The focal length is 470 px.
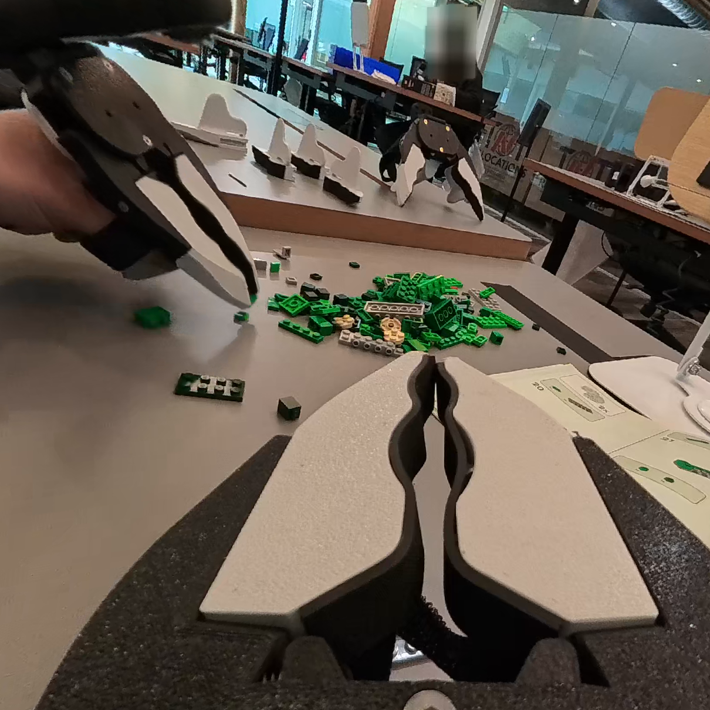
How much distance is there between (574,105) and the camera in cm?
446.4

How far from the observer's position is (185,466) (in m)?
0.22

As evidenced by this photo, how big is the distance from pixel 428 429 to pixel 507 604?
21.5 cm

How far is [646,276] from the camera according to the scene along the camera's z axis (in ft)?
6.84

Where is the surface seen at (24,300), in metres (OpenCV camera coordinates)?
(-0.182, -0.029, 0.311)

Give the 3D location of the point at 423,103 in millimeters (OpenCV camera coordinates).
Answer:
(481, -1586, 3117)

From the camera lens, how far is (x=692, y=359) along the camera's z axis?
403mm

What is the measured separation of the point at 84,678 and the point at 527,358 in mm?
390

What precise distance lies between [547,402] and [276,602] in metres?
0.31

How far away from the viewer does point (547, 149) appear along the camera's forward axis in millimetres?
4839

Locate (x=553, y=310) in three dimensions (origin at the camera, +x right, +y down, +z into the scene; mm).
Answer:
(241, -53, 537)

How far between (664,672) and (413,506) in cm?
4.1

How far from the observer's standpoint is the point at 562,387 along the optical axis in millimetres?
358

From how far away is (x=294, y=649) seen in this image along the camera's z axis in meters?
0.06

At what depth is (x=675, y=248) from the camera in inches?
59.15

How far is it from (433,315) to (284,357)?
136mm

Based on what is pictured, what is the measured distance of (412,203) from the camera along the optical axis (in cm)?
69.5
